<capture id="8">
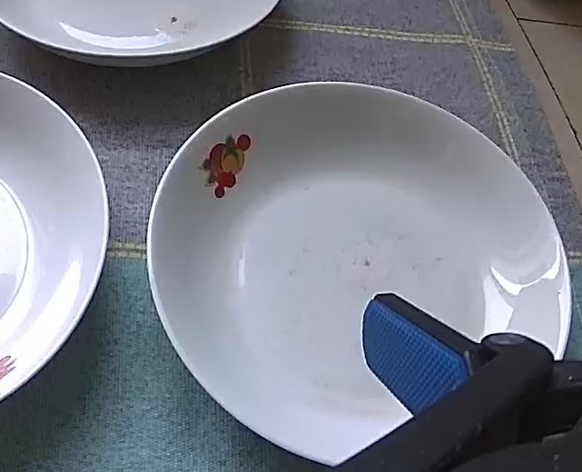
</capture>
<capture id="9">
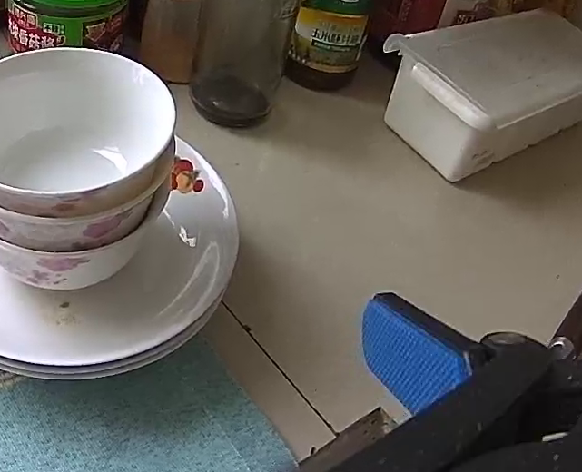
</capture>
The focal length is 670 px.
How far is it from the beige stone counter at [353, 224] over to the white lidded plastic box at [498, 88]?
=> Between the beige stone counter at [353, 224] and the white lidded plastic box at [498, 88], the distance is 15.4 cm.
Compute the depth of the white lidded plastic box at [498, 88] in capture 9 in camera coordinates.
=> The photo places the white lidded plastic box at [498, 88] in capture 9 at a depth of 48.6 cm.
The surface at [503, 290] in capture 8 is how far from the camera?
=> Relative to the camera, the surface at [503, 290] in capture 8 sits at a depth of 29.7 cm.
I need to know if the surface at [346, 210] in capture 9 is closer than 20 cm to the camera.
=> no
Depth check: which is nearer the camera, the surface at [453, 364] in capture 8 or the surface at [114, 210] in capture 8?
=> Of the surface at [453, 364] in capture 8 and the surface at [114, 210] in capture 8, the one in front from the camera's view is the surface at [453, 364] in capture 8.
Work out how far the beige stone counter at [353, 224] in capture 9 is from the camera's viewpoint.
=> The depth of the beige stone counter at [353, 224] in capture 9 is 46.1 cm.
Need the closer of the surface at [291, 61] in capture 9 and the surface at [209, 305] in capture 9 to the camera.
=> Looking at the surface at [291, 61] in capture 9 and the surface at [209, 305] in capture 9, the camera sits closer to the surface at [209, 305] in capture 9.
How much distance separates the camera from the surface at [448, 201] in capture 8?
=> The surface at [448, 201] in capture 8 is at a depth of 32.0 cm.
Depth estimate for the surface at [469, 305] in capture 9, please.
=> The photo places the surface at [469, 305] in capture 9 at a depth of 43.6 cm.
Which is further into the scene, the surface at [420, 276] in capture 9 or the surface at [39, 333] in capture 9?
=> For the surface at [420, 276] in capture 9 versus the surface at [39, 333] in capture 9, the deeper object is the surface at [420, 276] in capture 9.
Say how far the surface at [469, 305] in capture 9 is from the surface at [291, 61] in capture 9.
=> The Euclidean distance from the surface at [469, 305] in capture 9 to the surface at [291, 61] in capture 9 measures 25.1 cm.
